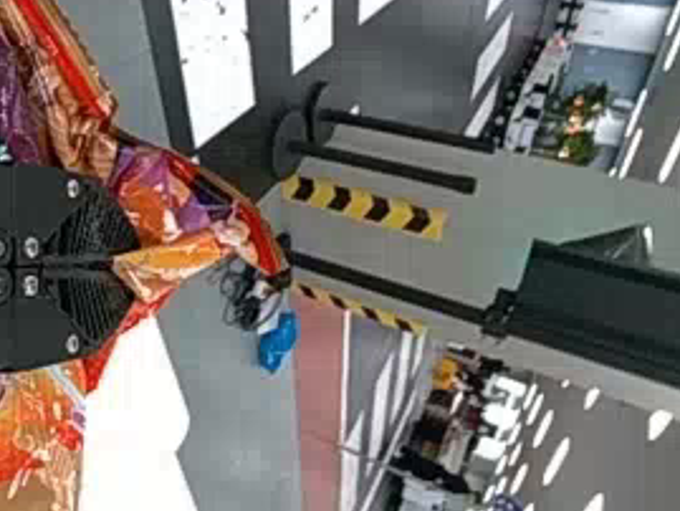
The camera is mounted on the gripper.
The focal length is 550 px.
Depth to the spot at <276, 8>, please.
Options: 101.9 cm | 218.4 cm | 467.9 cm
218.4 cm
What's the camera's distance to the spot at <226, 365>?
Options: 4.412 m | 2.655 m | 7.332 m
2.655 m
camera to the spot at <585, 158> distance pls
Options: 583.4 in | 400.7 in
400.7 in
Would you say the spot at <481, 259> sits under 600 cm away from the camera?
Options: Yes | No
Yes
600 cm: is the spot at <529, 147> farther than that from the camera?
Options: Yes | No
Yes
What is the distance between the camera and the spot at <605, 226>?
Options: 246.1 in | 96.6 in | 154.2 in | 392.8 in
96.6 in
